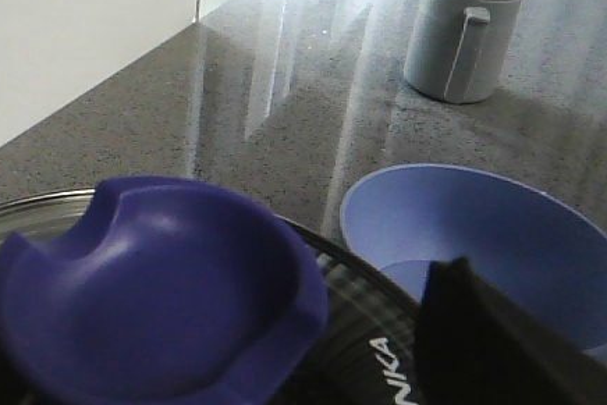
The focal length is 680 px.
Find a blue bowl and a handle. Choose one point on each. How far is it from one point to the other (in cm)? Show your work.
Blue bowl: pixel (162, 318), depth: about 12.6 cm
Handle: pixel (478, 18), depth: about 58.6 cm
Difference across the image: about 26.4 cm
Depth difference = 58.6 - 12.6 = 46.0 cm
Straight-line distance = sqrt(difference across the image^2 + depth difference^2) = sqrt(26.4^2 + 46.0^2) = 53.0 cm
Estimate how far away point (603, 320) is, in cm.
34.0
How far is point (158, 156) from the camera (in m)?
0.512
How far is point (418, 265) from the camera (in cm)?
42.4
